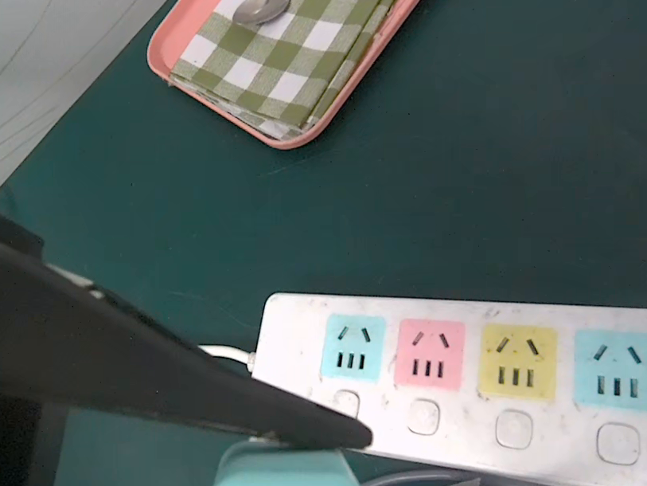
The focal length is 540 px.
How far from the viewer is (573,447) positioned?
9.76 inches

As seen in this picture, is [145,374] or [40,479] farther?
[40,479]

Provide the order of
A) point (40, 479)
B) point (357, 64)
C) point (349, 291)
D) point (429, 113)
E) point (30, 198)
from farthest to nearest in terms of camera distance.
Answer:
1. point (30, 198)
2. point (357, 64)
3. point (429, 113)
4. point (349, 291)
5. point (40, 479)

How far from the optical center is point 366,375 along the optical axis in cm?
29.4

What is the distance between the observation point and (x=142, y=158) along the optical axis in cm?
47.6

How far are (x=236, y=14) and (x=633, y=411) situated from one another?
40.6 cm

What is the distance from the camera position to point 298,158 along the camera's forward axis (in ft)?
1.352

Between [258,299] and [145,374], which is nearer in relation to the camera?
[145,374]

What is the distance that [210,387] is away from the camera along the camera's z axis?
8.7 cm

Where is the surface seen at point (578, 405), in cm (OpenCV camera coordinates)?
(11.7, 7.1, 25.5)

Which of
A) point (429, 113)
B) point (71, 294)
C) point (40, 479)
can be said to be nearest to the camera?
point (71, 294)

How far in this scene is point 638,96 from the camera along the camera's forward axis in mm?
345

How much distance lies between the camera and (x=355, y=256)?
35.9 centimetres

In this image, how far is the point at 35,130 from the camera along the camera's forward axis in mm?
584

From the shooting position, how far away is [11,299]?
78mm

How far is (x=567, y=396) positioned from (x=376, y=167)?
18.9cm

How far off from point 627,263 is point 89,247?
0.396 m

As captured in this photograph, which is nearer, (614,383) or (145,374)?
(145,374)

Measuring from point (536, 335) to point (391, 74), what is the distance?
0.719 feet

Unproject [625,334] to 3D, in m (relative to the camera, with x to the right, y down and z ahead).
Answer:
(0.139, 0.041, 0.262)

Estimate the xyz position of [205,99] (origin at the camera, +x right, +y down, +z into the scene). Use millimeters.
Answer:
(-102, -112, 460)

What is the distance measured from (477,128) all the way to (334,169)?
0.098 m
